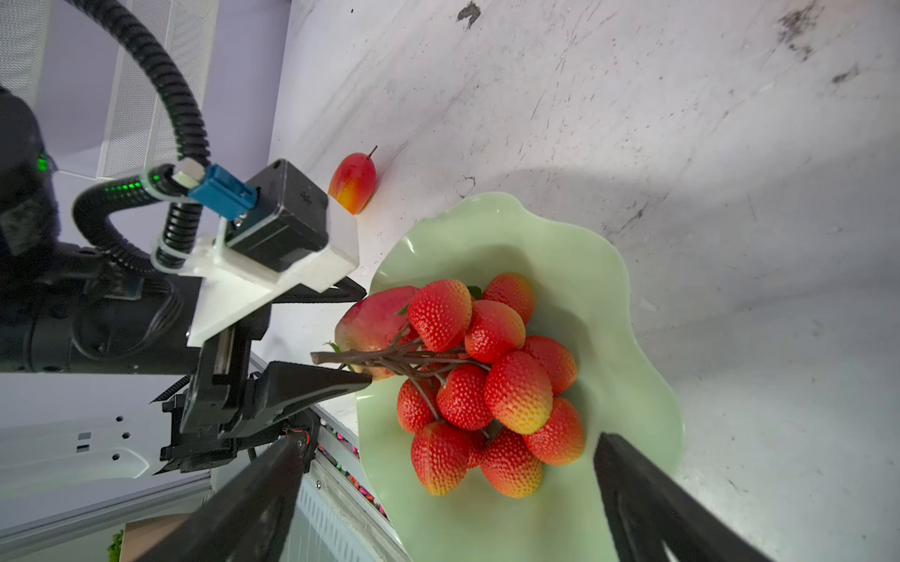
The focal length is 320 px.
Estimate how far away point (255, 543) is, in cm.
7.8
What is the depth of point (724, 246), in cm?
17.1
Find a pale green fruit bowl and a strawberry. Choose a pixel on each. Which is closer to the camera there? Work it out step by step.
Pale green fruit bowl: at (485, 239), depth ≈ 22.6 cm
Strawberry: at (495, 334), depth ≈ 18.6 cm
Comparison: 18.6 < 22.6
Answer: strawberry
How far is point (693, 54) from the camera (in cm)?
19.0
